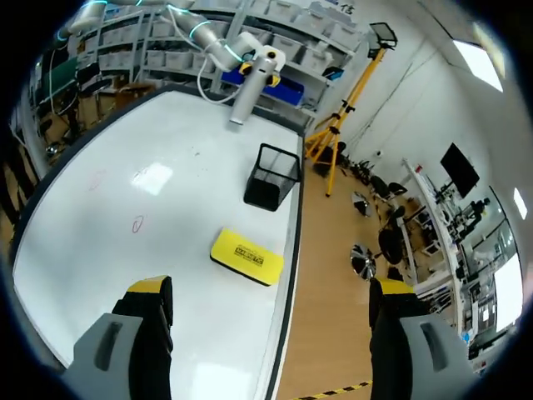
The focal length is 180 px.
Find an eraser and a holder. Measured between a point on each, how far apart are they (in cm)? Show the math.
Eraser: at (247, 257), depth ≈ 25.0 cm
Holder: at (272, 177), depth ≈ 28.6 cm
Gap in the image plane ≈ 12.9 cm
Depth gap = 28.6 − 25.0 = 3.6 cm
Distance = √(gap in the image plane² + depth gap²) = √(12.9² + 3.6²) = 13.4 cm
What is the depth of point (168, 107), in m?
0.449
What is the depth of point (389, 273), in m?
1.474
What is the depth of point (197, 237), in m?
0.265
